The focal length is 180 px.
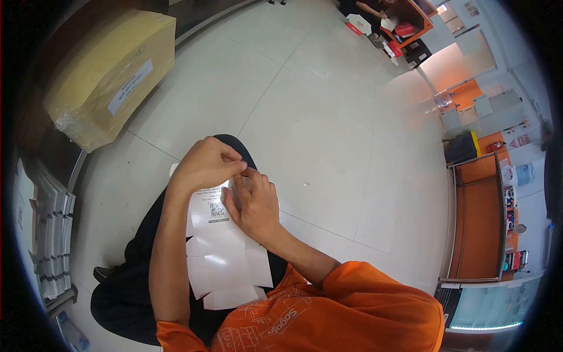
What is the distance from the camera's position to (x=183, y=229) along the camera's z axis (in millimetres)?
215

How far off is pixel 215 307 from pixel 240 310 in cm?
5.7

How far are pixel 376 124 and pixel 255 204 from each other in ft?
3.067

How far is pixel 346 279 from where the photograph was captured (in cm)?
28.3

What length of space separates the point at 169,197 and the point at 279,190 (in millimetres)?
417

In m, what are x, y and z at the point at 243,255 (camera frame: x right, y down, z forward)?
(-0.089, 0.165, 0.350)

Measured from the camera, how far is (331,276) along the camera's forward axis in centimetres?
31.4

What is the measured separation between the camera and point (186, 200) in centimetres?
21.0

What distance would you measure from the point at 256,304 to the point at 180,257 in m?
0.206

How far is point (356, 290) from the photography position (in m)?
0.239

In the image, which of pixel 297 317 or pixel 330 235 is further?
pixel 330 235

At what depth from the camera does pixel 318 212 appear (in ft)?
2.119

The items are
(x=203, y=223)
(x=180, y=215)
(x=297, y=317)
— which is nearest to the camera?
(x=180, y=215)

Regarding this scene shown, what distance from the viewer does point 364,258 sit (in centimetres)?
70.7

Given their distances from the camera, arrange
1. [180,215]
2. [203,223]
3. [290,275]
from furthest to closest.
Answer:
[290,275]
[203,223]
[180,215]

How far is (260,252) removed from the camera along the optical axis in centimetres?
35.4

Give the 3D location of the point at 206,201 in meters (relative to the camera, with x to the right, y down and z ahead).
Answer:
(-0.149, 0.045, 0.316)

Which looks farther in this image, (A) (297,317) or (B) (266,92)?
(B) (266,92)

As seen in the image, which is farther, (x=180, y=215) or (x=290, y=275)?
(x=290, y=275)

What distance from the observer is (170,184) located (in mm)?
211

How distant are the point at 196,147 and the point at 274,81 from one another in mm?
571

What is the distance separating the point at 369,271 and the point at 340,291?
0.073m

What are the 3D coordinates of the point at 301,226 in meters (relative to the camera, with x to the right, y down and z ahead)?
(0.057, 0.167, 0.605)
